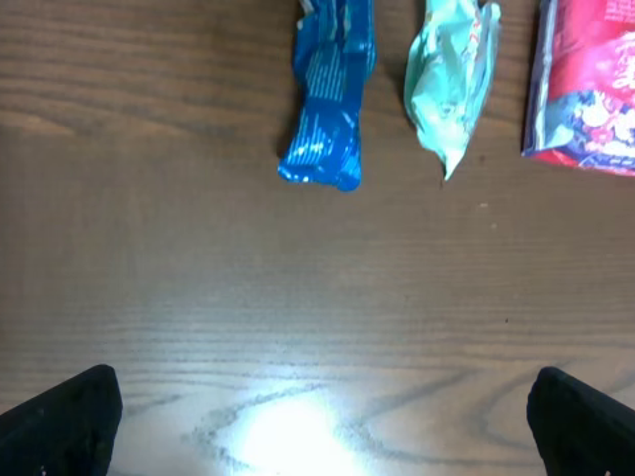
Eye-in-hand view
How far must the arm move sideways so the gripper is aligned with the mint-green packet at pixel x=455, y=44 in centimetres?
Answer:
8.7 cm right
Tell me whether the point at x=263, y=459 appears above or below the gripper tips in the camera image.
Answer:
below
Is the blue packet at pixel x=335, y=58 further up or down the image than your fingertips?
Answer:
up
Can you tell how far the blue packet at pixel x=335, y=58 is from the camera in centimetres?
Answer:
27.4 cm
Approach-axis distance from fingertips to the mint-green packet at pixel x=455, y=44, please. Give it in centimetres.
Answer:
23.6 cm
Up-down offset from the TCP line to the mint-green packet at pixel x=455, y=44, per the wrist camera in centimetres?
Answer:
6.4 cm up
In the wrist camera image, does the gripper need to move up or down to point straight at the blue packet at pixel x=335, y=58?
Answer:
up
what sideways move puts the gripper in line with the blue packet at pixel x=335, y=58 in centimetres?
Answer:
0.8 cm right
